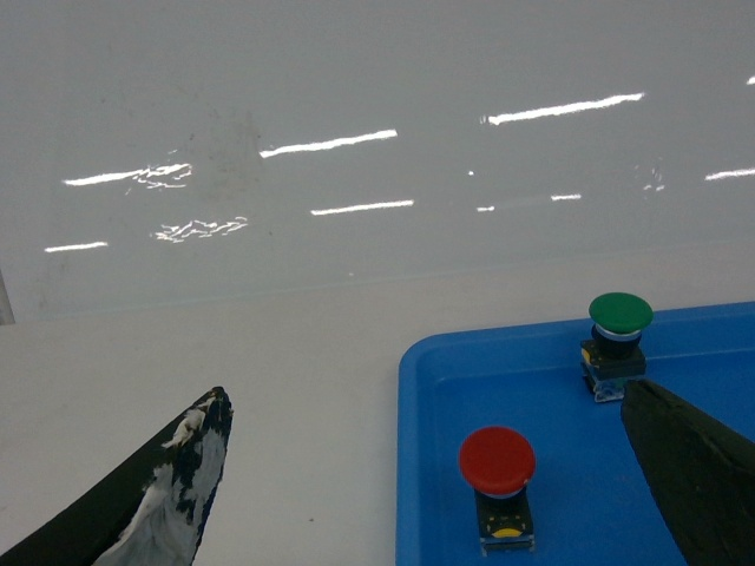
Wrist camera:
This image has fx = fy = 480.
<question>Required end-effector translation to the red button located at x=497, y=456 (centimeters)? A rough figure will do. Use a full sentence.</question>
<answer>It's 5 centimeters to the right, 12 centimeters down and 9 centimeters forward.</answer>
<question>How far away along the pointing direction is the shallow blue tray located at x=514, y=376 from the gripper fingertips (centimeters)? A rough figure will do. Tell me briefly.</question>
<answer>Something like 21 centimeters.</answer>
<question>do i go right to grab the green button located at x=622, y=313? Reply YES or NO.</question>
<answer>YES</answer>
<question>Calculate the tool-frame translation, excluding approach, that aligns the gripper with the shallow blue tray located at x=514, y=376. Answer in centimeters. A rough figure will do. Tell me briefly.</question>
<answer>Move 9 centimeters to the right and 18 centimeters down.</answer>
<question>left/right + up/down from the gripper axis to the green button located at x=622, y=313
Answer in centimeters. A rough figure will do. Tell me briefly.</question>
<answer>Go 15 centimeters to the right and 10 centimeters down.</answer>
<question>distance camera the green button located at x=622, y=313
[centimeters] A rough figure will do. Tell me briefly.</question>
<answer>Roughly 31 centimeters from the viewpoint.</answer>
